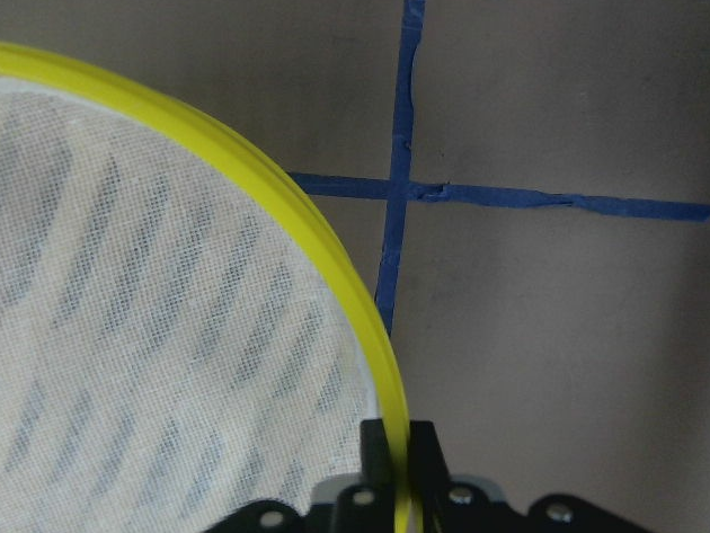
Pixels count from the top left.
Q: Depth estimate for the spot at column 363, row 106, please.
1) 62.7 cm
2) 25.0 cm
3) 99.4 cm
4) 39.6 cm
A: 2
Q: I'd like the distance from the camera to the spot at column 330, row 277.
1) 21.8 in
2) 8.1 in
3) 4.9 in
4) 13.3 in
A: 3
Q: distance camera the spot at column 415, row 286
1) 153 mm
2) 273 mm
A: 2
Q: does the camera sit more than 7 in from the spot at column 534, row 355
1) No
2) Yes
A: 2
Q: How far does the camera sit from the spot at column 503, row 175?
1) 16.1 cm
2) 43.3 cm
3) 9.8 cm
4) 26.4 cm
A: 4
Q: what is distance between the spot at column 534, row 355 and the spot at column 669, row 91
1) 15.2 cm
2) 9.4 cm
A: 1
